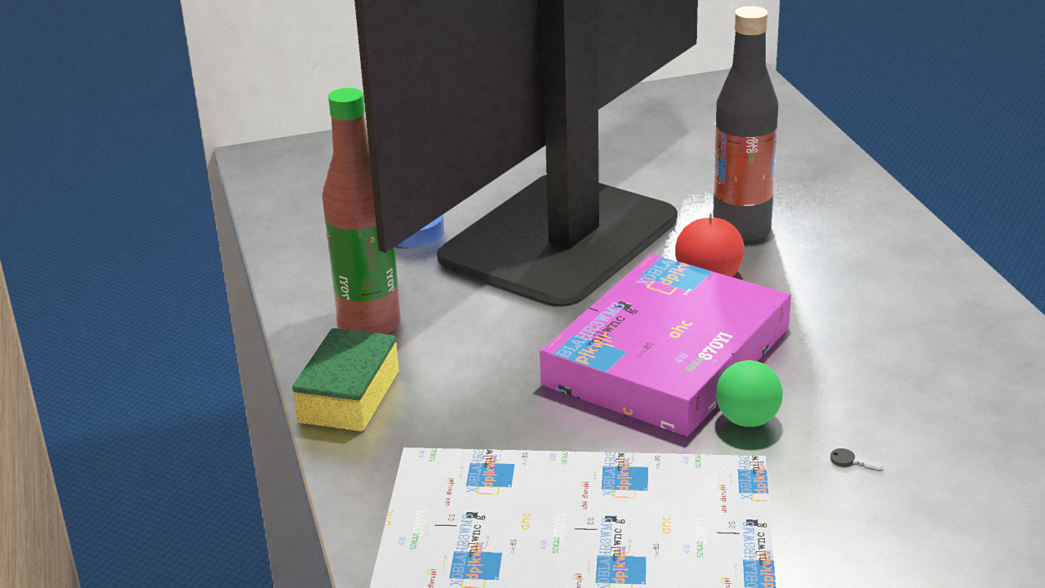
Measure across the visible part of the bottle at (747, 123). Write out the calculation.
Actual size ≈ 5.8 cm
Edge pixels: (716, 121), (776, 125)
Apparent size = √((776 - 716)² + (125 - 121)²) = 60 px
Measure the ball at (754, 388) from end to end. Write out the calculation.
Actual size ≈ 5.3 cm
Edge pixels: (726, 417), (772, 370)
Apparent size = √((772 - 726)² + (417 - 370)²) = 66 px
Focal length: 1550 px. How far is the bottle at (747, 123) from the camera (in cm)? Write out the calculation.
Depth = focal length · actual size / apparent size = 1550 · 5.8 / 60 = 149.8 cm
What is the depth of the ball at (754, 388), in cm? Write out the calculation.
Depth = focal length · actual size / apparent size = 1550 · 5.3 / 66 = 124.5 cm
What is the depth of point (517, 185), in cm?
167.3
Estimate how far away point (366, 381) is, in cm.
129.8
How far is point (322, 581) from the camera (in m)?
2.15
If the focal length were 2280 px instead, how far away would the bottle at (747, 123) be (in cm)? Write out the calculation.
Depth = focal length · actual size / apparent size = 2280 · 5.8 / 60 = 220.4 cm
